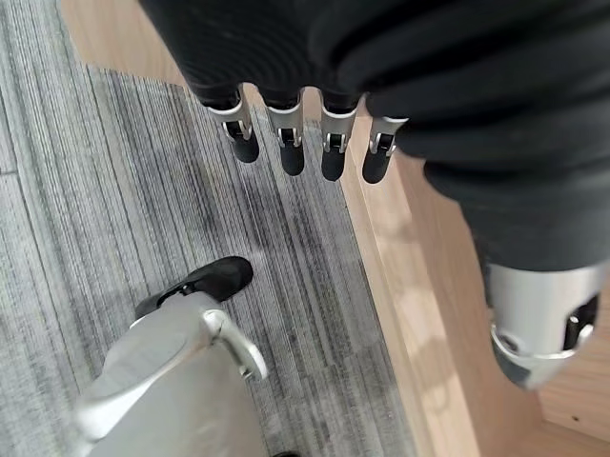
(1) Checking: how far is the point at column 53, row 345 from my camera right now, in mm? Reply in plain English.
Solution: The depth is 409 millimetres.
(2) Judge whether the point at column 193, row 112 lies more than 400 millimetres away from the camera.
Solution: Yes.
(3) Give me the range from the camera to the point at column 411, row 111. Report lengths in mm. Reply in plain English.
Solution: 71 millimetres from the camera.
